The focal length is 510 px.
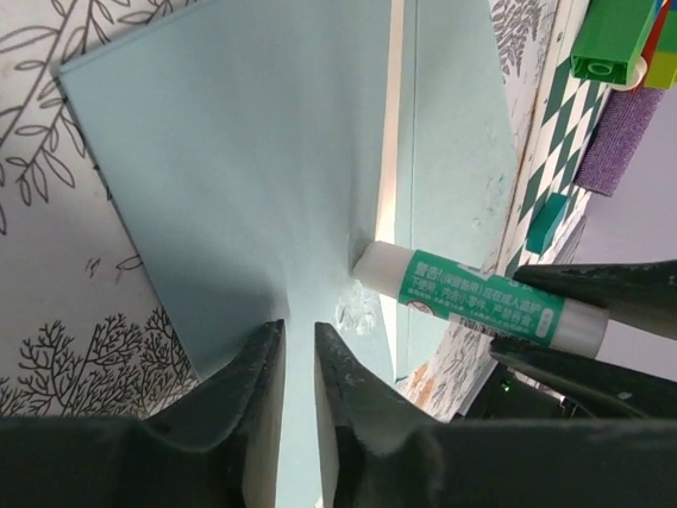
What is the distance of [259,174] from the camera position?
0.397ft

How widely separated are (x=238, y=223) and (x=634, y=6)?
0.298 meters

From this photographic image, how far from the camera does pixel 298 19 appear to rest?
0.113 meters

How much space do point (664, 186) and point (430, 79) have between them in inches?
23.90

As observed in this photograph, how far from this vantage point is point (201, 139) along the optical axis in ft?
0.335

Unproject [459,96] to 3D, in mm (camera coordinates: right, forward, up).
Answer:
(46, 202, 60)

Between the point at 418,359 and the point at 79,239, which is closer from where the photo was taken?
the point at 79,239

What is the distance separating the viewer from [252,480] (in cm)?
7.7

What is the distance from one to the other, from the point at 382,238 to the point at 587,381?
8.2 centimetres

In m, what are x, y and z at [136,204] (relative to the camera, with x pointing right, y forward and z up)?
(-0.038, 0.094, 0.009)

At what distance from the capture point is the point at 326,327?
13.3 centimetres

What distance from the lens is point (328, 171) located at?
0.475ft

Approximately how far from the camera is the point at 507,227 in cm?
35.5

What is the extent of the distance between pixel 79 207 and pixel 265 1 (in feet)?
0.183

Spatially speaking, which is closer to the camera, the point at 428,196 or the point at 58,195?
the point at 58,195

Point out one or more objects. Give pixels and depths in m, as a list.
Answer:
- glue stick (478, 298): 0.160 m

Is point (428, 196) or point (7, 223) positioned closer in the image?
point (7, 223)

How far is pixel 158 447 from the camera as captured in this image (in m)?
0.039
